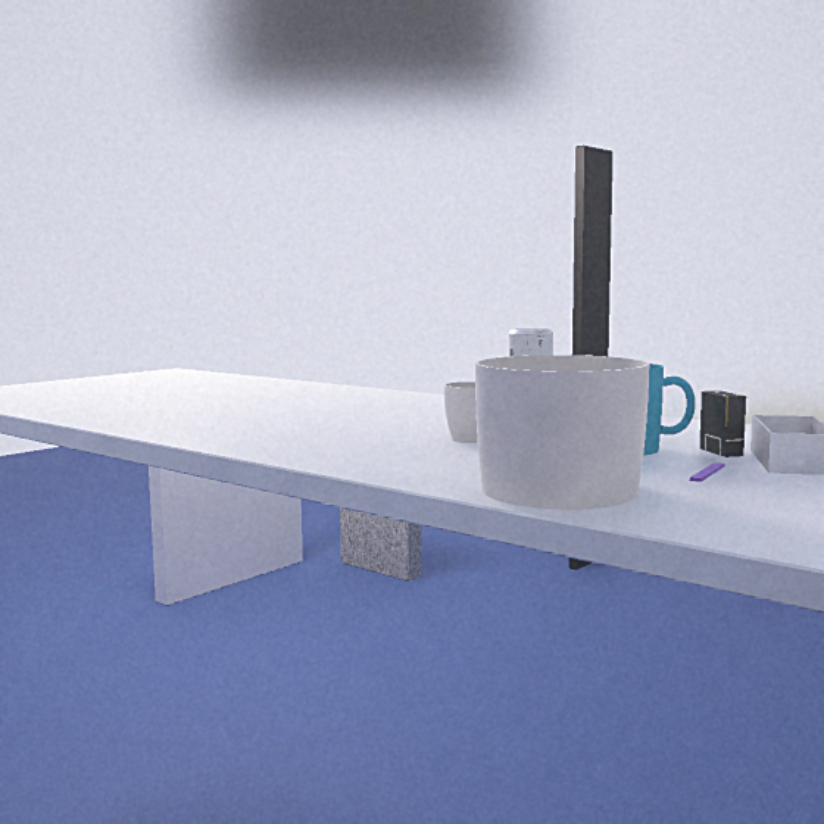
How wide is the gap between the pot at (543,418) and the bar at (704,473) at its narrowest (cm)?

~6.3 centimeters

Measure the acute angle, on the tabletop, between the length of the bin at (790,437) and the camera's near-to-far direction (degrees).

~12°

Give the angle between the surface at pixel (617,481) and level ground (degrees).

~84°

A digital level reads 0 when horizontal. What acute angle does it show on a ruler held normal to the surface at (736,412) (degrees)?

~0°

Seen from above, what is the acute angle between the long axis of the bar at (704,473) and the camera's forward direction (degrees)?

~34°

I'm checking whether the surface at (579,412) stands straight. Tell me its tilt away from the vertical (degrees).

~2°

